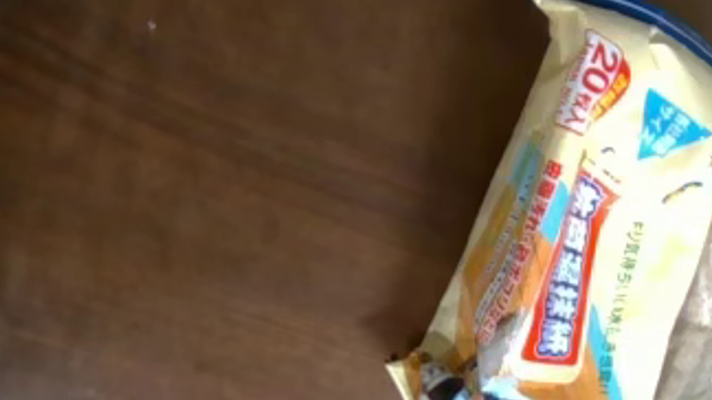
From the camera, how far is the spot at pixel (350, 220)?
Approx. 34 centimeters

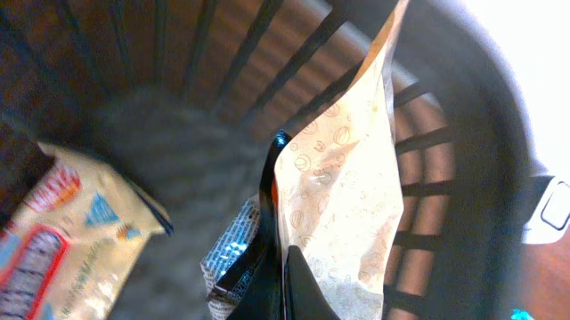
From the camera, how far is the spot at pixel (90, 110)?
Approx. 27 centimeters

